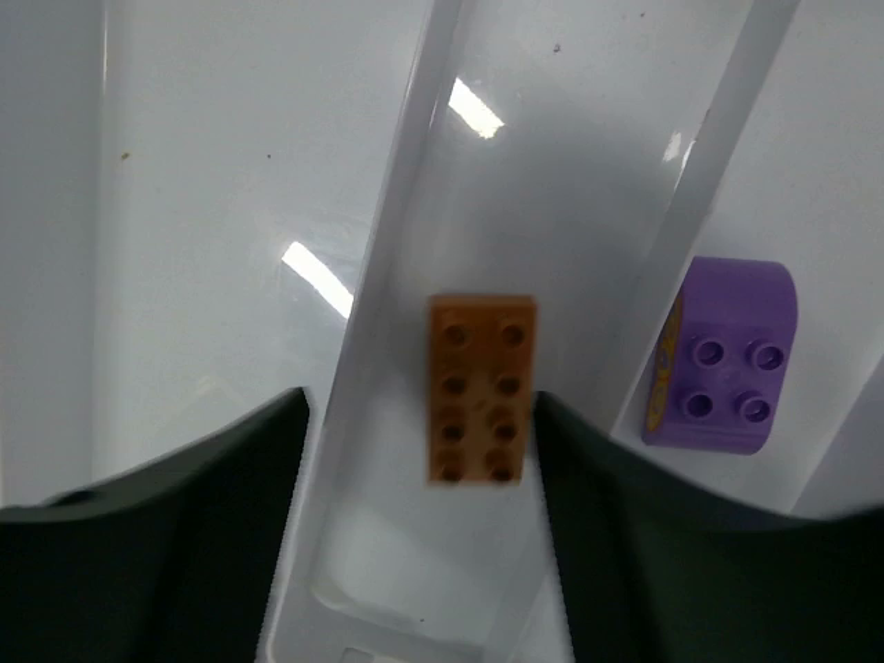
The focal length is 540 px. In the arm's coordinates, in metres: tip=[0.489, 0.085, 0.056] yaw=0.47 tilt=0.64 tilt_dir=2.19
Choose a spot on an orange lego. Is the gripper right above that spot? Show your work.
Orange lego: at (479, 332)
Spot straight below the gripper: (424, 385)
Offset right in the picture ≈ 0.015 m
Offset up in the picture ≈ 0.017 m
Picture right, in the arm's axes = (cos(yaw), sin(yaw)) = (cos(0.47), sin(0.47)) = (0.892, 0.453)
Picture up, in the arm's axes = (-sin(yaw), cos(yaw)) = (-0.453, 0.892)
Move = offset right × picture right + offset up × picture up = 0.015 × (0.892, 0.453) + 0.017 × (-0.453, 0.892) = (0.006, 0.022) m
New position = tip + move = (0.489, 0.085) + (0.006, 0.022) = (0.495, 0.107) m
Length of the move = √(0.006² + 0.022²) = 0.023 m
Lined up (within 0.02 m)? 0.023 ≥ 0.02, so no
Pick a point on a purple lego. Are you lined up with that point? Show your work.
Purple lego: at (728, 330)
Spot straight below the gripper: (424, 385)
Offset right in the picture ≈ 0.085 m
Offset up in the picture ≈ 0.019 m
Picture right, in the arm's axes = (cos(yaw), sin(yaw)) = (cos(0.47), sin(0.47)) = (0.892, 0.453)
Picture up, in the arm's axes = (-sin(yaw), cos(yaw)) = (-0.453, 0.892)
Move = offset right × picture right + offset up × picture up = 0.085 × (0.892, 0.453) + 0.019 × (-0.453, 0.892) = (0.067, 0.055) m
New position = tip + move = (0.489, 0.085) + (0.067, 0.055) = (0.556, 0.140) m
Length of the move = √(0.067² + 0.055²) = 0.087 m
Lined up (within 0.02 m)? 0.087 ≥ 0.02, so no
